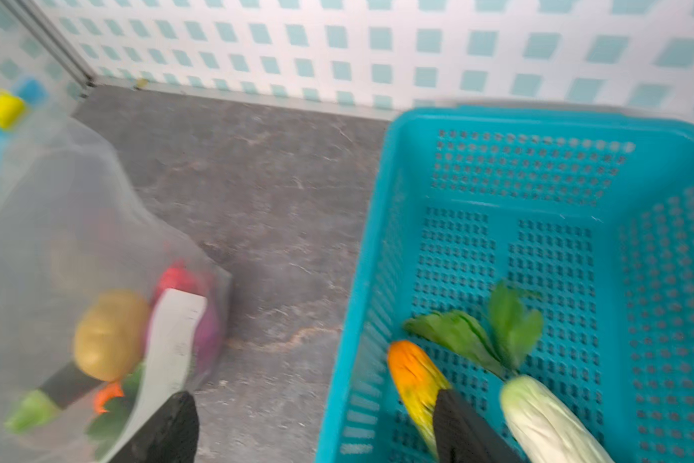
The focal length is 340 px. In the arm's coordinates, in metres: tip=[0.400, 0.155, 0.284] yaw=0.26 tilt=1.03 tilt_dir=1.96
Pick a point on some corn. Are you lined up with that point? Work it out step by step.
Corn: at (414, 377)
Going straight down, the gripper lands at: (366, 431)
Gap right in the picture: about 0.044 m
Gap up in the picture: about 0.038 m
Picture right, in the arm's axes = (cos(yaw), sin(yaw)) = (cos(0.26), sin(0.26)) = (0.966, 0.257)
Picture up, in the arm's axes = (-sin(yaw), cos(yaw)) = (-0.257, 0.966)
Move = gap right * picture right + gap up * picture up = 0.044 * (0.966, 0.257) + 0.038 * (-0.257, 0.966) = (0.033, 0.048) m
Target = tip + move = (0.400, 0.155) + (0.033, 0.048) = (0.433, 0.203) m
Length of the move = sqrt(0.033^2 + 0.048^2) = 0.058 m
Lined up (within 0.02 m)? 0.058 >= 0.02, so no
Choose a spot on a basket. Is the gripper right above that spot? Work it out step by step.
Basket: at (570, 169)
Going straight down, the gripper lands at: (366, 431)
Gap right in the picture: about 0.221 m
Gap up in the picture: about 0.208 m
Picture right, in the arm's axes = (cos(yaw), sin(yaw)) = (cos(0.26), sin(0.26)) = (0.966, 0.257)
Picture up, in the arm's axes = (-sin(yaw), cos(yaw)) = (-0.257, 0.966)
Move = gap right * picture right + gap up * picture up = 0.221 * (0.966, 0.257) + 0.208 * (-0.257, 0.966) = (0.160, 0.258) m
Target = tip + move = (0.400, 0.155) + (0.160, 0.258) = (0.560, 0.413) m
Length of the move = sqrt(0.160^2 + 0.258^2) = 0.304 m
Lined up (within 0.02 m)? 0.304 >= 0.02, so no
